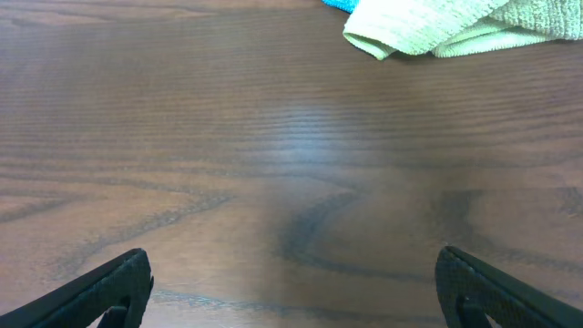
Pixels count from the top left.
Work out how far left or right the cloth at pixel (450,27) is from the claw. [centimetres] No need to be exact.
12 centimeters right

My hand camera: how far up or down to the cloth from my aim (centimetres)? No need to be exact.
7 centimeters up

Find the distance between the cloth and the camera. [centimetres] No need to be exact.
approximately 21 centimeters

